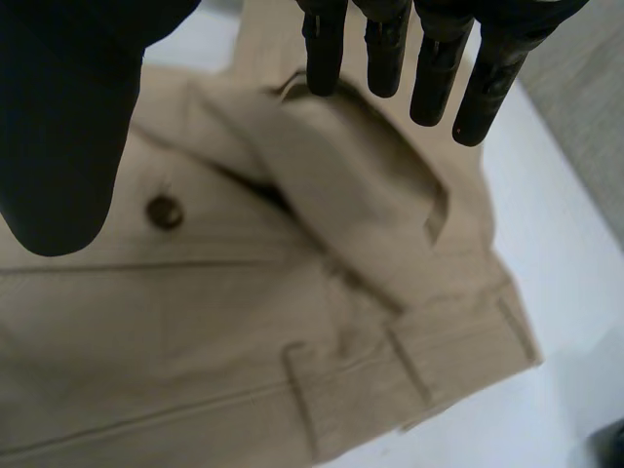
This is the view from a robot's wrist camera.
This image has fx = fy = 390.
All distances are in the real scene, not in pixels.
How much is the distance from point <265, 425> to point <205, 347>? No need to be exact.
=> ~5cm
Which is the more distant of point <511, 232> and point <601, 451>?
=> Point <511, 232>
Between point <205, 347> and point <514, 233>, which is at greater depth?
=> Point <514, 233>
